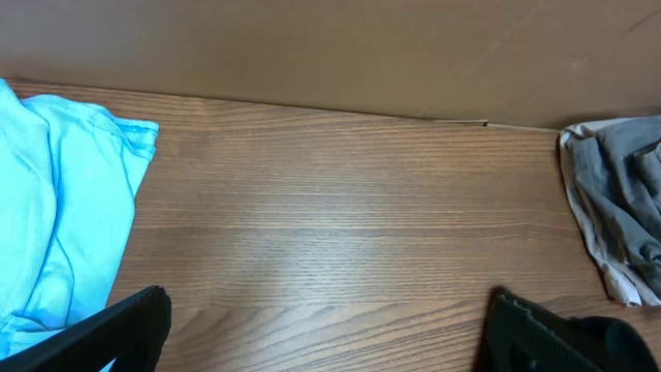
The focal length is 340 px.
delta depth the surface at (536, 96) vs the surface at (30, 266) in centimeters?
Approximately 15.6 cm

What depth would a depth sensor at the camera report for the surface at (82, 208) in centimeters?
Approximately 35.0 cm

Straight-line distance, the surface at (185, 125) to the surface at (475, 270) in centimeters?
Approximately 42.1 cm

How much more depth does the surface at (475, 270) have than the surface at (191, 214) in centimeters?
Approximately 6.6 cm

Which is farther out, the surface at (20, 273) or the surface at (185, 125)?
The surface at (185, 125)

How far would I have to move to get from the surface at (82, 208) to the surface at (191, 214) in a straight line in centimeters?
Approximately 10.8 cm

